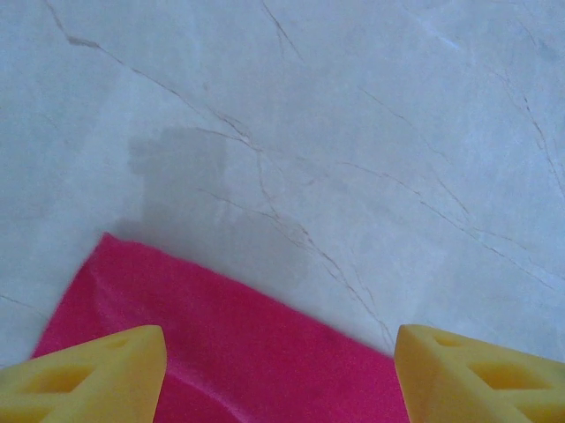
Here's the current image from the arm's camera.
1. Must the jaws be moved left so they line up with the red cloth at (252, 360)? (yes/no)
yes
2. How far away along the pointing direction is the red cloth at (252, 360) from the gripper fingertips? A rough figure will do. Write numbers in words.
one inch
